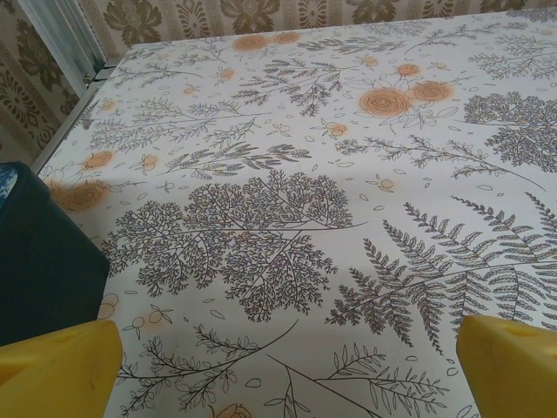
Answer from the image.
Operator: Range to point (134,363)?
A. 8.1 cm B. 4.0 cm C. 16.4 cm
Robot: C
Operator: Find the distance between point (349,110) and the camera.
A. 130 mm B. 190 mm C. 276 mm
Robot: C
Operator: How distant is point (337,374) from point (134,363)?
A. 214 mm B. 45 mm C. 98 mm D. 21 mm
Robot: C
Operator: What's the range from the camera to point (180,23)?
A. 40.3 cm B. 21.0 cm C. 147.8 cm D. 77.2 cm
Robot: A
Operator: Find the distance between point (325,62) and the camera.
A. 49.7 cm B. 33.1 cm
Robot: B
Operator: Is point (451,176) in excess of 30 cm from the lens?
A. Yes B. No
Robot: B
